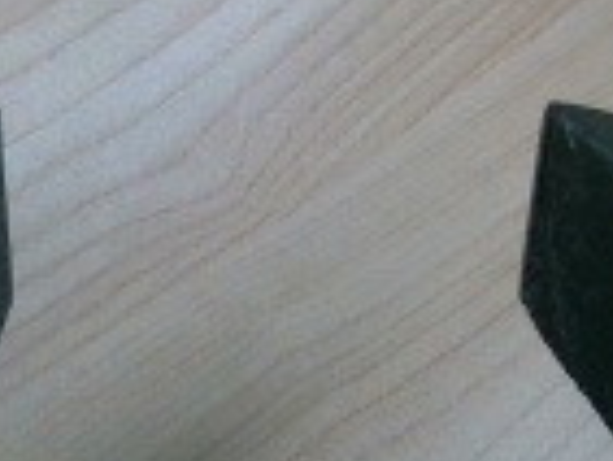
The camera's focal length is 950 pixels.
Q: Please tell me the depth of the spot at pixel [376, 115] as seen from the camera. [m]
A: It's 0.173 m away.
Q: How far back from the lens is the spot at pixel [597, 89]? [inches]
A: Close to 7.4 in.
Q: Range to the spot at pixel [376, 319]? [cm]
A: Somewhere near 15.6 cm.
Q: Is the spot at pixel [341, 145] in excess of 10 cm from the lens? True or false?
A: True
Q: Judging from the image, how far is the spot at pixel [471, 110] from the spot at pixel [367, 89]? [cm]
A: Roughly 2.0 cm in a straight line.
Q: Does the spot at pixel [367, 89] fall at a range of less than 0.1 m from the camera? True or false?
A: False
